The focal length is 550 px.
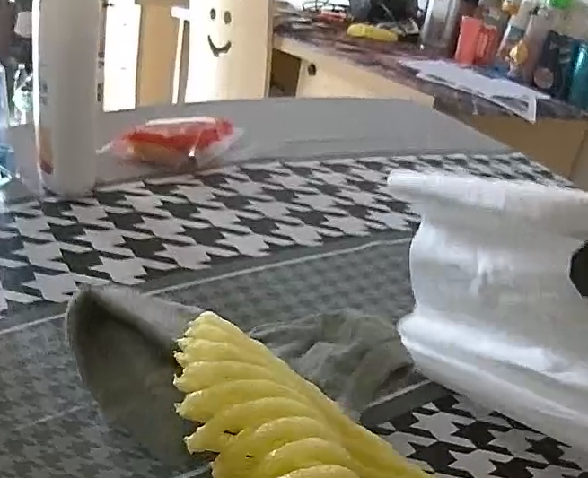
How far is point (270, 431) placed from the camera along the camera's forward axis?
0.344 feet

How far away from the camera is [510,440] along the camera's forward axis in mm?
206

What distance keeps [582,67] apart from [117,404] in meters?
1.19

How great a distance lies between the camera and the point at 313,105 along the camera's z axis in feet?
1.95

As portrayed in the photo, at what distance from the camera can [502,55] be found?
3.804 feet

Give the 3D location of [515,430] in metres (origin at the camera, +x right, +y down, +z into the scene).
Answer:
(0.095, 0.078, 0.212)

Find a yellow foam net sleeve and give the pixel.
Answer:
(270, 448)

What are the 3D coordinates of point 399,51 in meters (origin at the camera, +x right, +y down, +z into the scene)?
(0.214, -0.405, 1.113)

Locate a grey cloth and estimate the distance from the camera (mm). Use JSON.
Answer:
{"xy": [127, 368], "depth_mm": 189}

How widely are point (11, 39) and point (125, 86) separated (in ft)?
4.68

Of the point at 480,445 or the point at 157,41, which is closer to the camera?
the point at 480,445

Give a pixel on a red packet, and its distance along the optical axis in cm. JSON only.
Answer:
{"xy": [176, 139], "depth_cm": 38.5}

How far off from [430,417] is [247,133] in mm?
328

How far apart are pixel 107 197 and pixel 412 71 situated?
0.71 meters

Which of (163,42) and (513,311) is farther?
(163,42)

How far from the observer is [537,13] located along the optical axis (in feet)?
3.68

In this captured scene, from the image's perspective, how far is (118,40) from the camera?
6.072 feet

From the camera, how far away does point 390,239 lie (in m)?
0.34

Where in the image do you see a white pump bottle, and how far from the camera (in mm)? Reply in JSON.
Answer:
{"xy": [64, 54], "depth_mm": 295}

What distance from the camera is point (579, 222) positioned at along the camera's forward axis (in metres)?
0.16

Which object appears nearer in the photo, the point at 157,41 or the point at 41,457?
the point at 41,457
